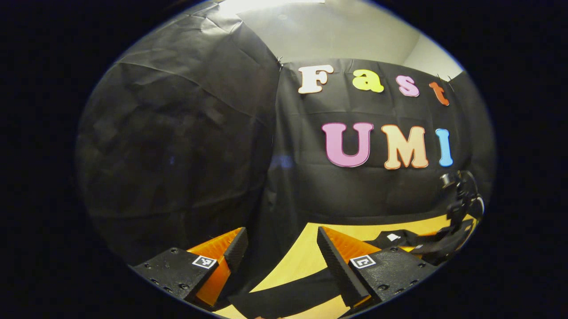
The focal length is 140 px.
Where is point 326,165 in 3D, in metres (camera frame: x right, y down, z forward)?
(0.265, 0.029, 0.830)

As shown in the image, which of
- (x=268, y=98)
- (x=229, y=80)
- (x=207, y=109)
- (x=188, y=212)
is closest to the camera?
(x=188, y=212)

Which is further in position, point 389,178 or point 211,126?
point 389,178

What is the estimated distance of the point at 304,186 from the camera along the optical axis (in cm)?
87.6

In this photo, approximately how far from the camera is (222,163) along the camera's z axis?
1.473ft

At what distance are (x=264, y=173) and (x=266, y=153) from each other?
14.5 cm

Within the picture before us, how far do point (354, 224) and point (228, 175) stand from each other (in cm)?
78.1

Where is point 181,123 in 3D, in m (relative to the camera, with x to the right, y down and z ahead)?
(-0.253, -0.105, 0.273)

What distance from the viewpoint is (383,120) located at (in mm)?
689

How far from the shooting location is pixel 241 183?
567 mm

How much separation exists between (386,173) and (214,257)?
0.896m

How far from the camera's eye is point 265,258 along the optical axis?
68.9 cm

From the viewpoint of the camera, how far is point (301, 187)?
88.4cm

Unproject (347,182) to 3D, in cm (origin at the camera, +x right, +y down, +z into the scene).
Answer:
(37.9, 14.8, 76.7)

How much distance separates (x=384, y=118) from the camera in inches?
26.96

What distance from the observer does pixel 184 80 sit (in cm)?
24.2

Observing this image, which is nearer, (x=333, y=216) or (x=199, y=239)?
(x=199, y=239)

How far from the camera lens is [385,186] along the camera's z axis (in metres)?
0.668

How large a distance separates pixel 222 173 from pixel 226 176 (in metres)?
0.021

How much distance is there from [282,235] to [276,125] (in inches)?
35.43

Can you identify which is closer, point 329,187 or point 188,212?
point 188,212

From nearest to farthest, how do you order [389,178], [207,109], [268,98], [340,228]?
[207,109]
[340,228]
[389,178]
[268,98]

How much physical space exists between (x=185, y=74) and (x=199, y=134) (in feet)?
0.686
